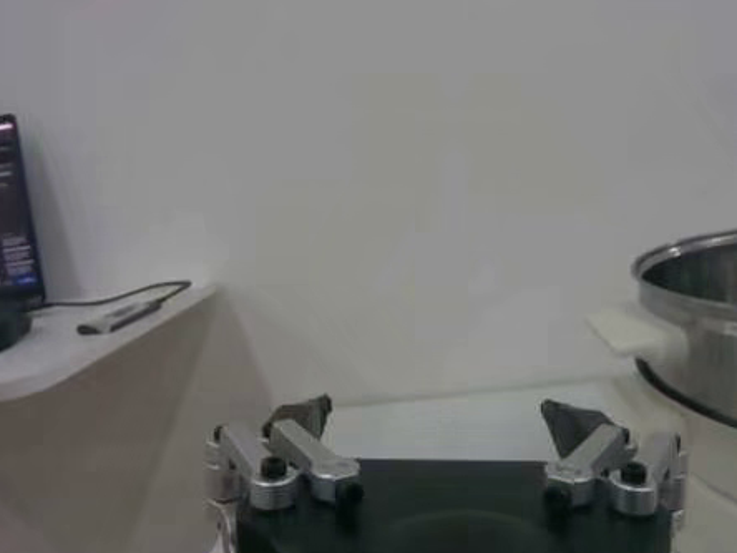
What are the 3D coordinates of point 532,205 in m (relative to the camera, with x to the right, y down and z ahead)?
(0.212, -0.092, 0.691)

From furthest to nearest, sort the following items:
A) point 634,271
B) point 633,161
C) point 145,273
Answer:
point 145,273
point 633,161
point 634,271

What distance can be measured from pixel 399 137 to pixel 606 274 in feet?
1.067

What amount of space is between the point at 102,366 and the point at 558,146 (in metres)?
0.713

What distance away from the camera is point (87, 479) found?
881mm

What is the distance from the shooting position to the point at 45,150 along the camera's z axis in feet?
2.592

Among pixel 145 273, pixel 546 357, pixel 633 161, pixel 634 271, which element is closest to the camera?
pixel 634 271

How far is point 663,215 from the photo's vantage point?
66.4cm

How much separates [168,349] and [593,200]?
0.625m

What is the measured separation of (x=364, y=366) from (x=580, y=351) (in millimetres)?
297

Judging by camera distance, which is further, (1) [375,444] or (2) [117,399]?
(2) [117,399]

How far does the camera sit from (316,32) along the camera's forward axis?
697mm

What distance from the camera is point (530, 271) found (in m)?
0.708

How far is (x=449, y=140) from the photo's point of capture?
69.4 cm

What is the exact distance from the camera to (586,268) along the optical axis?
2.277 feet

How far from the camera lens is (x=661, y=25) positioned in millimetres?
624

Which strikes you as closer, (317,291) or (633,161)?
(633,161)

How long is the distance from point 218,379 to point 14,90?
0.483m

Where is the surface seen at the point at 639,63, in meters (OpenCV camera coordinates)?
(0.332, -0.260, 0.636)

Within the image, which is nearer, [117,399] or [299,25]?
[299,25]

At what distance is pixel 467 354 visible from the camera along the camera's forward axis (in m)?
0.743

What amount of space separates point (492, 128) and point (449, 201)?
107 mm

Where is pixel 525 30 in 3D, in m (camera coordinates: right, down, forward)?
(0.193, -0.302, 0.653)
